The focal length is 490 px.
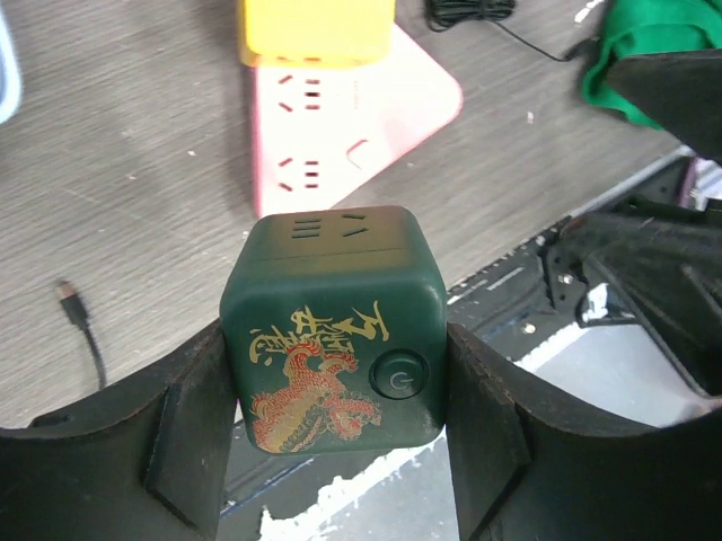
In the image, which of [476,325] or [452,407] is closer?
[452,407]

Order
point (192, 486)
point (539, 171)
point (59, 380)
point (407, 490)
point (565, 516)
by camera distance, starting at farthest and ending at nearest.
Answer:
point (407, 490), point (539, 171), point (59, 380), point (192, 486), point (565, 516)

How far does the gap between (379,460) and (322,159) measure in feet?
0.849

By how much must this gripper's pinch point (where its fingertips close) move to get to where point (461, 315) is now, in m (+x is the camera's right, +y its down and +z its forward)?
(0.089, 0.018, 0.251)

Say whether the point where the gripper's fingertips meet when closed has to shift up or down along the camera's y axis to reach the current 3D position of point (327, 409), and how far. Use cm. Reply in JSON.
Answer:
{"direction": "down", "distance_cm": 1.8}

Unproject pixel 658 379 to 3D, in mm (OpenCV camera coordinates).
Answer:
(351, 129, 581)

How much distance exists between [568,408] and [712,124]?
193 mm

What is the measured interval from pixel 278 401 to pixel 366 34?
149mm

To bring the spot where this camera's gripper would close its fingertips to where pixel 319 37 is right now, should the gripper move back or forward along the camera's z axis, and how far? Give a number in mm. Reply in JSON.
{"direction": "forward", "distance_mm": 41}

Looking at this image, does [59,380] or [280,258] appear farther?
[59,380]

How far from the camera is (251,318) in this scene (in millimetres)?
117

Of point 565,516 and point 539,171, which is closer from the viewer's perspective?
point 565,516

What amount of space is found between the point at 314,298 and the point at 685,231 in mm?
116

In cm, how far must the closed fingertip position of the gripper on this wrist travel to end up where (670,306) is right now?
11.2

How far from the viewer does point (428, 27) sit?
311 millimetres

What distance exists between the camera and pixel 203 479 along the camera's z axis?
10.8 centimetres

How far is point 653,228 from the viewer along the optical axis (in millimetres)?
153

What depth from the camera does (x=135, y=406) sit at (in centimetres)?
8.0

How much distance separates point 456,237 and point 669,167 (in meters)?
0.248

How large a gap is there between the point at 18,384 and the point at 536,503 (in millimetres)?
285

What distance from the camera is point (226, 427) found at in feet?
0.418

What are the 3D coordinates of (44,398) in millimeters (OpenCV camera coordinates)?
(-179, 72, 267)

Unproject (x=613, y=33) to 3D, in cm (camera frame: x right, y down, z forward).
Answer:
(18.7, -17.6, 36.5)

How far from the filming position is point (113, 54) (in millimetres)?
236

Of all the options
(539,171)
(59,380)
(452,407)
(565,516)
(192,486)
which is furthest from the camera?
(539,171)

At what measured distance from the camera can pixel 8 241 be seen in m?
0.238

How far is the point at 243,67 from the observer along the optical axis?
26.6cm
